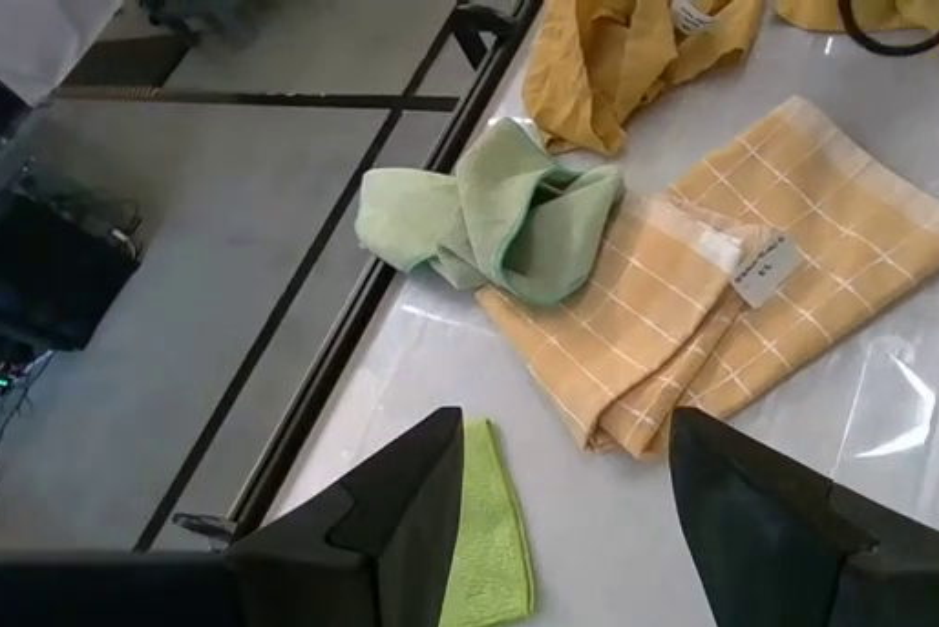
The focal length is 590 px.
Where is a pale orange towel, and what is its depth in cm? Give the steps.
Position in the image: (667, 348)
Edges: (546, 390), (893, 174)
Size in pixels = √((893 − 546)² + (390 − 174)²) = 409 px
Physical size ≈ 29.5 cm
Depth = focal length × physical size / size in pixels = 590 × 29.5 / 409 = 42.6 cm
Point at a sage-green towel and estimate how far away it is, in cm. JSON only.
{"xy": [501, 222], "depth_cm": 47.2}
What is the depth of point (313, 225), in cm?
223.2
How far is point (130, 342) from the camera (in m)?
2.438
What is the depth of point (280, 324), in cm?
205.9
